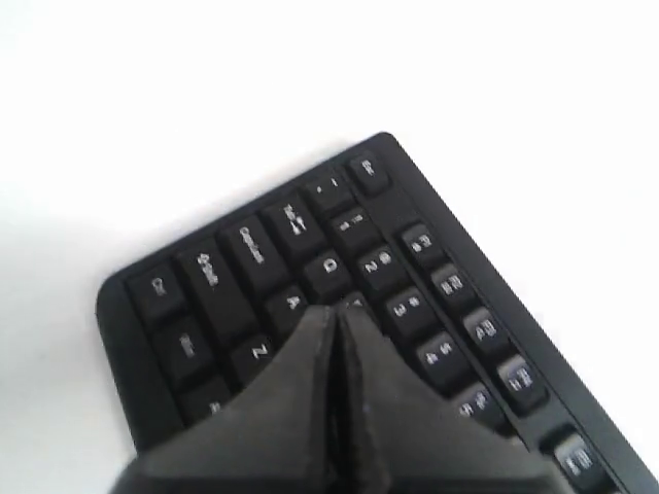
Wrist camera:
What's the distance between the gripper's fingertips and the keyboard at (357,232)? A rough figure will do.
Around 8cm
